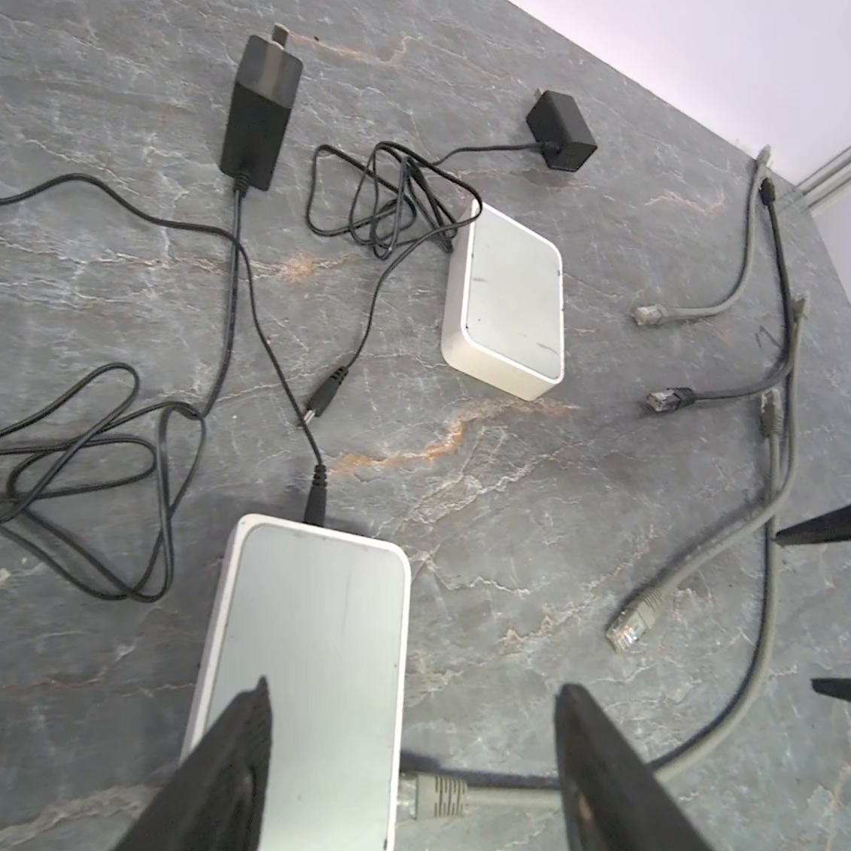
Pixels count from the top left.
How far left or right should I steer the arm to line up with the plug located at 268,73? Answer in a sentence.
With respect to the gripper tips, the lateral displacement of the plug located at 268,73 is 6cm left.
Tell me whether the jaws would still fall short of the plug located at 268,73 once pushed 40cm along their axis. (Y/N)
N.
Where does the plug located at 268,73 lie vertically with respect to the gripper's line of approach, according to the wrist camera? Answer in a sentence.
In the gripper's frame, the plug located at 268,73 sits relative to its pointing line, up or down, at 12cm up.
